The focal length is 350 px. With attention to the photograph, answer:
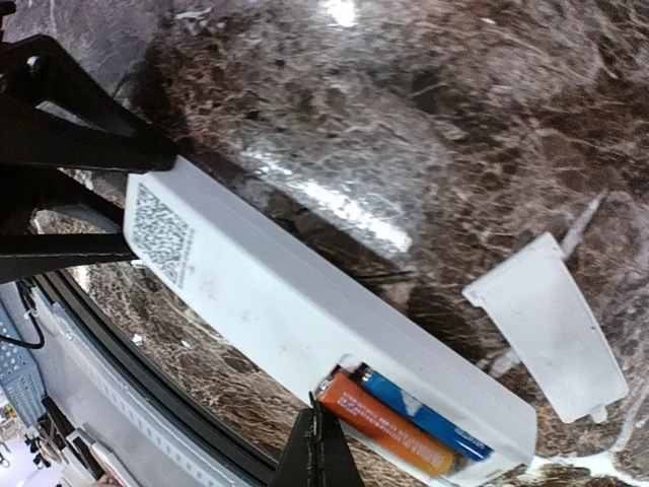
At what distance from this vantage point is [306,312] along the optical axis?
8.4 cm

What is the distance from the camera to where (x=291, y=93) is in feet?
0.287

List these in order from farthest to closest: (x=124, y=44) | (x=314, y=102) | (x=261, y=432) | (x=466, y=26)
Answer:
(x=261, y=432), (x=124, y=44), (x=314, y=102), (x=466, y=26)

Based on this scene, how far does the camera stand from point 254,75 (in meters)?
0.090

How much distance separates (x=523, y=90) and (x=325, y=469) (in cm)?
9.2

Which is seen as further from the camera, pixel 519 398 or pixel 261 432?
pixel 261 432

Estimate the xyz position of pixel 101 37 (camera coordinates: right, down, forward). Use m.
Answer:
(-0.093, -0.090, 0.113)

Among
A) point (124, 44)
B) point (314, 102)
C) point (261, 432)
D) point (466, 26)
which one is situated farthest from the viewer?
point (261, 432)

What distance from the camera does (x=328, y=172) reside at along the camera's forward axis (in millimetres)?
91

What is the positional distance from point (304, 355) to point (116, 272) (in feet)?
0.424

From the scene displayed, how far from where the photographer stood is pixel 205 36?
9.2cm

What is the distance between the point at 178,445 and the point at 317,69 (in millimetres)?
252

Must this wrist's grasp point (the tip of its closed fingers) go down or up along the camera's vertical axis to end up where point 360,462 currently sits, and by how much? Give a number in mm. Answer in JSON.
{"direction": "down", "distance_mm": 43}

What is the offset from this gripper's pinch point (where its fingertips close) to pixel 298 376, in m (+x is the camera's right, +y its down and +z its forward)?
(-0.005, -0.014, 0.000)

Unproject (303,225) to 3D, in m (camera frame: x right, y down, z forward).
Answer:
(-0.003, -0.005, 0.101)

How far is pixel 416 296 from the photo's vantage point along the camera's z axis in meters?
0.092

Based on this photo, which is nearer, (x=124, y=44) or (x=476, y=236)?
(x=476, y=236)

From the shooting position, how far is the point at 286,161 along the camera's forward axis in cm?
9.6

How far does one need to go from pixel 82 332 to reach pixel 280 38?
26.3cm

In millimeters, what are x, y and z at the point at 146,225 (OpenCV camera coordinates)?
(-55, -6, 104)

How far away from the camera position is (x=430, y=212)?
0.082 metres

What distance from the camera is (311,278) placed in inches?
3.48

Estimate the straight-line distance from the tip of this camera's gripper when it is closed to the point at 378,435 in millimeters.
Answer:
20

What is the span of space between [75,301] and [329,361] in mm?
224

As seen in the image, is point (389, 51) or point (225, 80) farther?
point (225, 80)

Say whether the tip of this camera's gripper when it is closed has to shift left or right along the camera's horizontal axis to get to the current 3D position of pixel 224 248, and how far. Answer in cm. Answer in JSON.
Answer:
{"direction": "left", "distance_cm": 2.4}

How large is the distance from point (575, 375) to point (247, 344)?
0.321 ft
